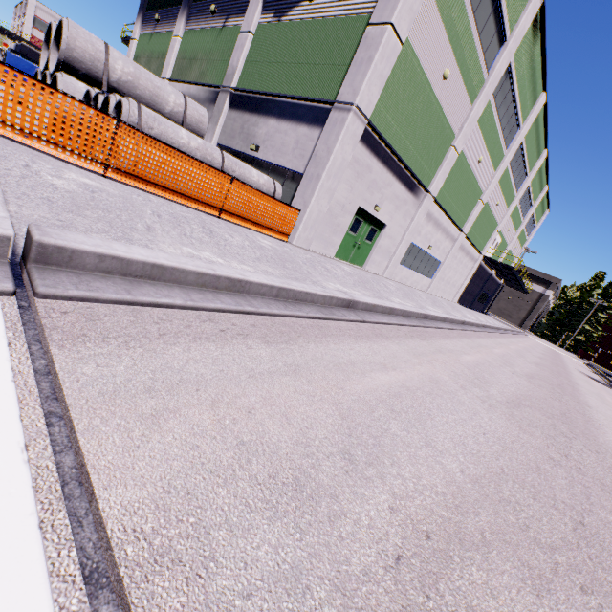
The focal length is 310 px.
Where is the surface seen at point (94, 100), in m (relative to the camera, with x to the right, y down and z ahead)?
(-6.38, -6.17, 9.21)

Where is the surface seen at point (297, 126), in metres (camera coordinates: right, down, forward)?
(-0.32, -7.11, 12.13)

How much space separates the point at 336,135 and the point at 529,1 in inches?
512

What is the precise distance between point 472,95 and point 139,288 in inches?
737

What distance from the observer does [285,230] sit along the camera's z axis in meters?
11.0

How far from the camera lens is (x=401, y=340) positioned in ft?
18.3

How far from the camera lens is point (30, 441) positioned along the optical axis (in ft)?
3.94

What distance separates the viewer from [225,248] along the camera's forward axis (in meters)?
6.84

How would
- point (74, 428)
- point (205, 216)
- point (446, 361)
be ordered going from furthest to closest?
point (205, 216)
point (446, 361)
point (74, 428)

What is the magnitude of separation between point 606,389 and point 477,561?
2140 cm

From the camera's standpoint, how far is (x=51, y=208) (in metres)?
4.36

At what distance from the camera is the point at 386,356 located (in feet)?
14.2

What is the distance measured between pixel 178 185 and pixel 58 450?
25.6ft

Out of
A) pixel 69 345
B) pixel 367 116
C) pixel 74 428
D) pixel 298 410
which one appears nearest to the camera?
pixel 74 428

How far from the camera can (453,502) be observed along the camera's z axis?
2012 mm

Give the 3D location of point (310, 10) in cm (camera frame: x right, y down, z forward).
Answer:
(17, -1182, 1222)

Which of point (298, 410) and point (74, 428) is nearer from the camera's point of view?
point (74, 428)

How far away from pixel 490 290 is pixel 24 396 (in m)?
46.3

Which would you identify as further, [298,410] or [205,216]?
[205,216]

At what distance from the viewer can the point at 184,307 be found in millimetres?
2838

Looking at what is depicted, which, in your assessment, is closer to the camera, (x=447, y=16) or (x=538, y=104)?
(x=447, y=16)

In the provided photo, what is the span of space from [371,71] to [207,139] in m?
9.31

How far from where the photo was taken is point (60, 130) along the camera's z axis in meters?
6.12
